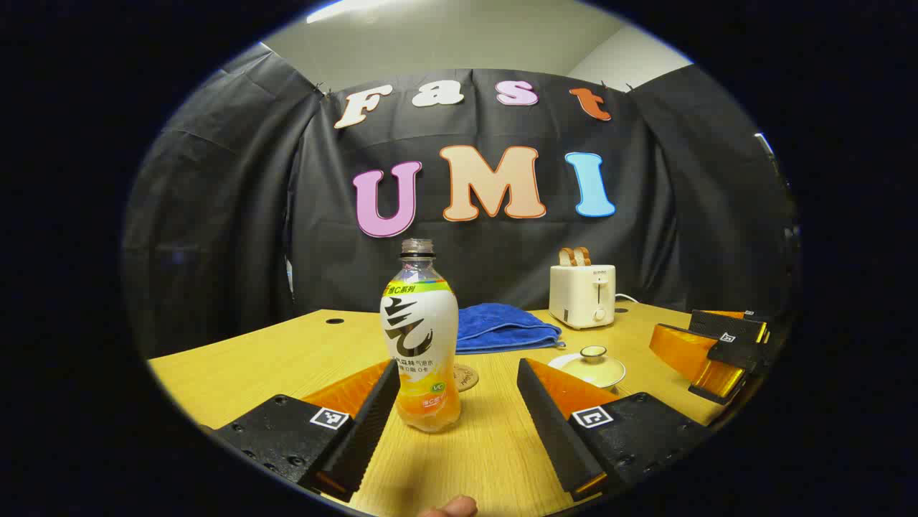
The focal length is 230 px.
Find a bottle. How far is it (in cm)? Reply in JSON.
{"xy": [419, 307], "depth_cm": 14.7}
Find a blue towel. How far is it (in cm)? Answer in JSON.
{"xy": [498, 329], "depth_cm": 41.5}
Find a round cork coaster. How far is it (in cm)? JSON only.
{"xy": [463, 374], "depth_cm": 28.4}
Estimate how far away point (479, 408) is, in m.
0.203
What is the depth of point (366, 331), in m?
0.496
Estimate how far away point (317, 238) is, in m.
0.745
